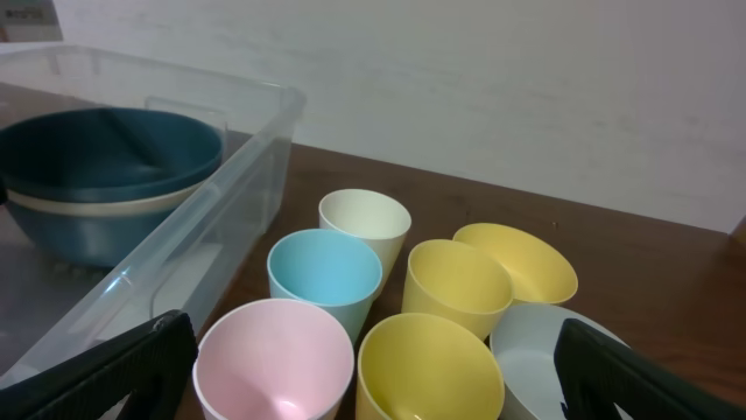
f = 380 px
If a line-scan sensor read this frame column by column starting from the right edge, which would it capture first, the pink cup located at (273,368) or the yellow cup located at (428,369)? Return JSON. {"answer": "the yellow cup"}
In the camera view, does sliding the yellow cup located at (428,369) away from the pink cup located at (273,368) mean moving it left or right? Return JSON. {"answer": "right"}
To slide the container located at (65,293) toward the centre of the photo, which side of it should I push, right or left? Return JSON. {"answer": "left"}
